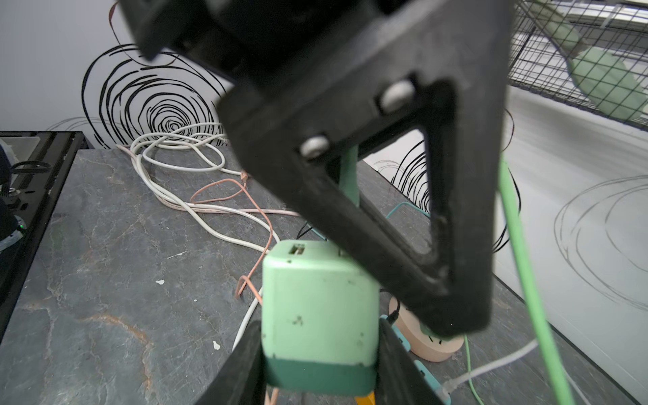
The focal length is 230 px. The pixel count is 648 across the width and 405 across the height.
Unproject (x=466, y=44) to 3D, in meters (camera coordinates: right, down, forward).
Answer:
(0.028, -0.028, 0.043)

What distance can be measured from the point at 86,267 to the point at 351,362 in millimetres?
392

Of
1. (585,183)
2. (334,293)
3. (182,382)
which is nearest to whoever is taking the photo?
(334,293)

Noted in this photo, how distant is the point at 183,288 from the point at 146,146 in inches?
15.17

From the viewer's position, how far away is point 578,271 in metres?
0.397

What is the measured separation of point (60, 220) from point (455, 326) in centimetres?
51.1

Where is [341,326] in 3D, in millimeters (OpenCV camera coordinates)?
(8, 39, 74)

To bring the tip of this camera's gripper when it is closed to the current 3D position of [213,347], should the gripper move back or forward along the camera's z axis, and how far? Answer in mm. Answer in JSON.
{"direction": "forward", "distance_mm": 171}

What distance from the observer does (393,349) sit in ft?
0.241

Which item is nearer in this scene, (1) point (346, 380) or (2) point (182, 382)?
(1) point (346, 380)

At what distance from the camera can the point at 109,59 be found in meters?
0.475

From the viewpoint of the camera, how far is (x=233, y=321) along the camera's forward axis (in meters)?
0.291

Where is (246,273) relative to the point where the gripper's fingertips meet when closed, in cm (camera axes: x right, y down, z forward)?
(-10.6, 5.4, 25.2)

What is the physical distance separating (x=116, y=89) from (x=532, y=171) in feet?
2.908

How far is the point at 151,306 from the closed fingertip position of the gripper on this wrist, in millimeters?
289

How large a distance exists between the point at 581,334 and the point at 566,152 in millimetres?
303

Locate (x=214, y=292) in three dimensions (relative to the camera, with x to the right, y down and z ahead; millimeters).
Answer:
(-141, 119, 313)

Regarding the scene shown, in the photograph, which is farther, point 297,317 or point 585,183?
point 585,183

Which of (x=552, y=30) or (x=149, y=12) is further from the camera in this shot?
(x=552, y=30)

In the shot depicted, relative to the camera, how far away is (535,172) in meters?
0.437

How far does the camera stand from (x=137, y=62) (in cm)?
49.8

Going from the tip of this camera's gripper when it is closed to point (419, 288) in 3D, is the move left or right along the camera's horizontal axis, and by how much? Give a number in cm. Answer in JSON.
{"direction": "right", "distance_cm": 3.0}

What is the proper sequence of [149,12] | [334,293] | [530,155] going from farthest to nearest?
[530,155]
[334,293]
[149,12]

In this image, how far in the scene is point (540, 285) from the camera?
1.447 feet

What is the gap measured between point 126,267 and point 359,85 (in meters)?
0.394

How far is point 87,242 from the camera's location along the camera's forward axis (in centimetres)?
32.7

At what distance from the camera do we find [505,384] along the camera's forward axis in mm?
310
